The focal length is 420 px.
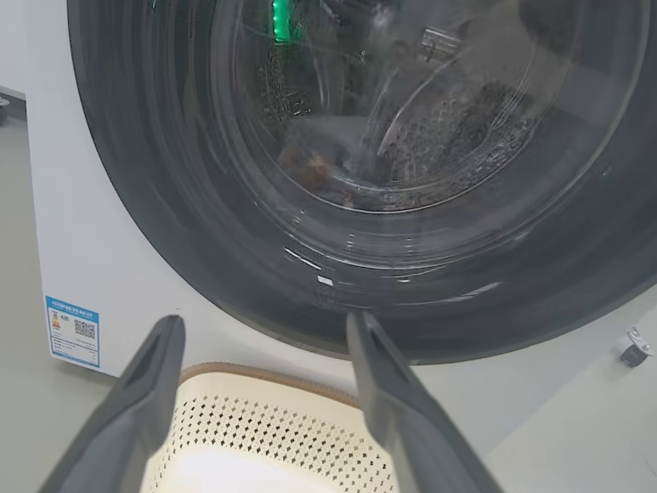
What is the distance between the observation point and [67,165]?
32.2 centimetres

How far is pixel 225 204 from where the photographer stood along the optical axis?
34.0cm

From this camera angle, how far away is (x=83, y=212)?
350 millimetres

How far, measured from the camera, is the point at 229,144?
0.321 m

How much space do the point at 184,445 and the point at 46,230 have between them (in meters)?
0.280

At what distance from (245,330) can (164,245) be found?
0.143 meters

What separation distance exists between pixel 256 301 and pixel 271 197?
3.63 inches

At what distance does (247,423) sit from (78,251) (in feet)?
0.871

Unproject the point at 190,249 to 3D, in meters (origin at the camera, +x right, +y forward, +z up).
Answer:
(-0.114, 0.338, -0.002)

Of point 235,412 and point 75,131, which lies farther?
point 235,412

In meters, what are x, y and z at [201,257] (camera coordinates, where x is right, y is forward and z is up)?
(-0.107, 0.343, -0.009)

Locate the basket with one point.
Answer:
(266, 432)

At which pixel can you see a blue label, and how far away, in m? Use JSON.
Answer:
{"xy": [72, 331], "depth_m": 0.422}

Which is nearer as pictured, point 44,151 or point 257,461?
point 44,151

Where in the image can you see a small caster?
[631, 350]

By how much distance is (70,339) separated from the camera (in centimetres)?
42.8

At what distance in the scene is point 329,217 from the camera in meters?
0.374

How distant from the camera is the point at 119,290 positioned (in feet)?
1.302

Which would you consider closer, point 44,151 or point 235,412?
point 44,151

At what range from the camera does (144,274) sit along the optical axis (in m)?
0.392
